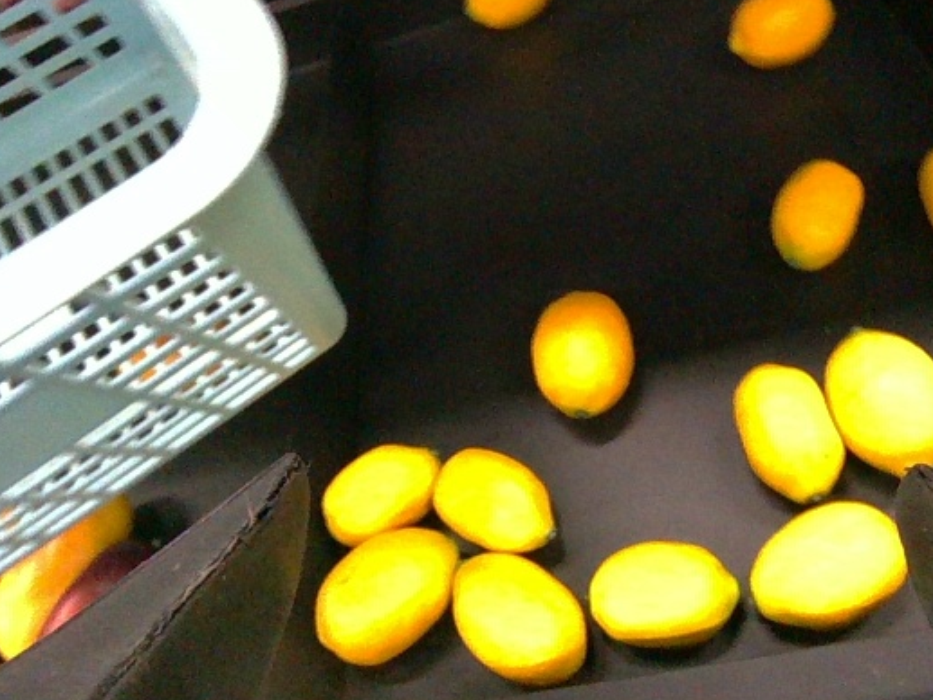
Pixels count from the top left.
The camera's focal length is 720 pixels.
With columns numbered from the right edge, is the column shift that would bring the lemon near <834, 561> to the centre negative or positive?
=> positive
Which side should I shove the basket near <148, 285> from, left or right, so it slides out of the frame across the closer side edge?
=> right
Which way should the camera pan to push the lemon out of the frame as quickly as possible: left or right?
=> left
